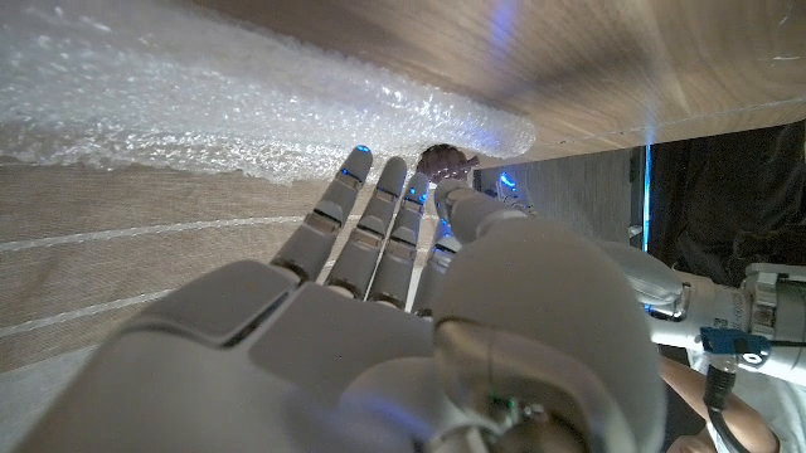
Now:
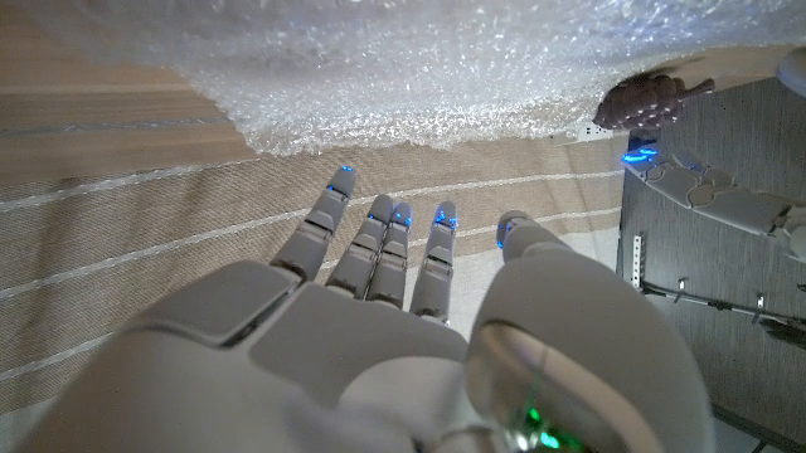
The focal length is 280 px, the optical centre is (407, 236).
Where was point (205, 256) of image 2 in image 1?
out of view
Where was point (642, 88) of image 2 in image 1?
[439, 155]
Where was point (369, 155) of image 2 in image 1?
[211, 177]
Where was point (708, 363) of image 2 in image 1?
hidden
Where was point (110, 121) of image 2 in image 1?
out of view
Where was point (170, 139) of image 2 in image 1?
out of view
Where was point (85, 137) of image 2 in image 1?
out of view
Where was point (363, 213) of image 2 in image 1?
[198, 239]
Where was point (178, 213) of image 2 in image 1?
out of view
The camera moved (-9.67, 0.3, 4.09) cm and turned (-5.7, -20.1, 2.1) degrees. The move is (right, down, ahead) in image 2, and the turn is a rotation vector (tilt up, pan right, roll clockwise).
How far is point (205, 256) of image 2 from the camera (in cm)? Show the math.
Same point in image 1: out of view, so can't triangulate
Depth ≈ 49.6 cm
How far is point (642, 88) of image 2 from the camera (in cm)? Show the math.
Same point in image 1: (439, 155)
Lens distortion: small, but non-square pixels can throw off triangulation
Depth ≈ 34.0 cm
